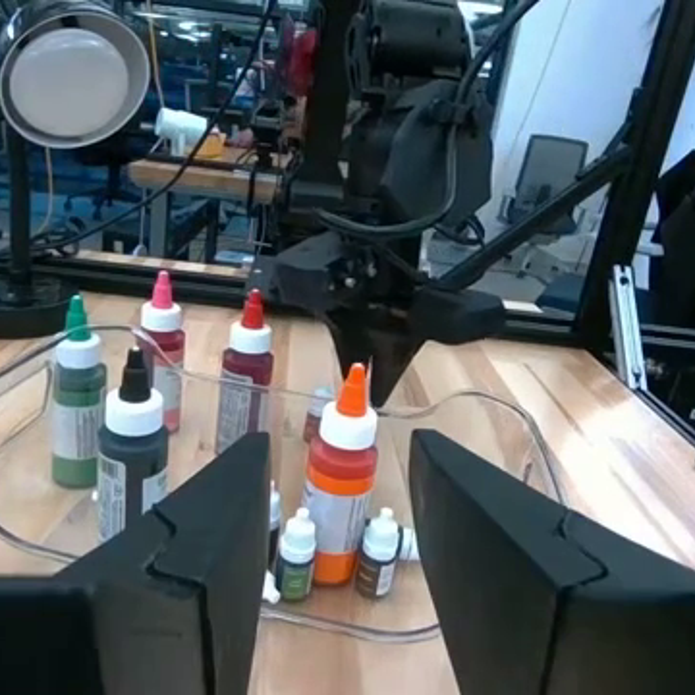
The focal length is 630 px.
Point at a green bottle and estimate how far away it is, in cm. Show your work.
Position in the image: (74, 389)
Edges: (72, 487), (82, 299)
Span in pixels = √((82 − 72)² + (487 − 299)²) = 188 px
Real span ≈ 11.9 cm
Depth = focal length × real span ÷ span in pixels = 630 × 11.9 ÷ 188 = 39.9 cm
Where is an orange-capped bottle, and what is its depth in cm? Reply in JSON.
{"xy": [340, 473], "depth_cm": 31.2}
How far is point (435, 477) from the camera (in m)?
0.090
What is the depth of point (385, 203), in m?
0.355
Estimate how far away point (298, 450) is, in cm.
47.5
